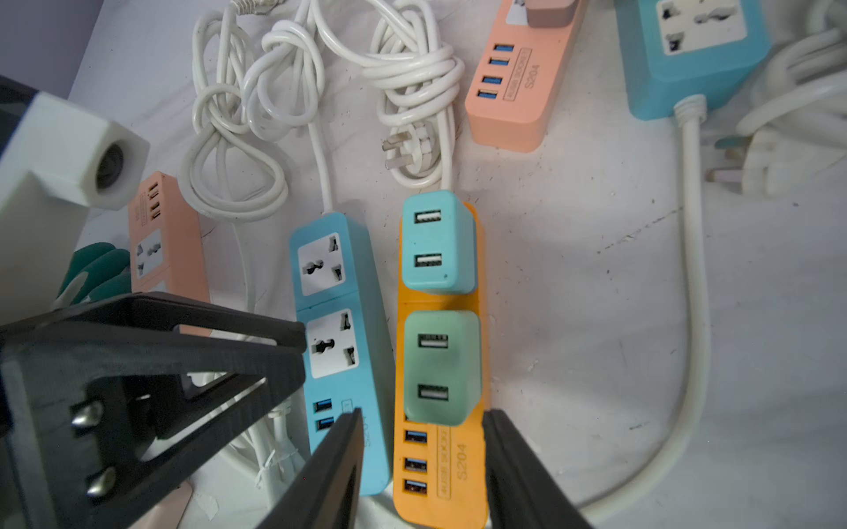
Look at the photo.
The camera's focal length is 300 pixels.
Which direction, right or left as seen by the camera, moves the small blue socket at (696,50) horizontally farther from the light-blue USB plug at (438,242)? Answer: Right.
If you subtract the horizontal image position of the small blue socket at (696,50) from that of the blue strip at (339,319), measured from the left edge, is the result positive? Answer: No.
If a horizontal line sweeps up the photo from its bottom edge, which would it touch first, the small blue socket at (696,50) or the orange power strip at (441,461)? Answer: The orange power strip.
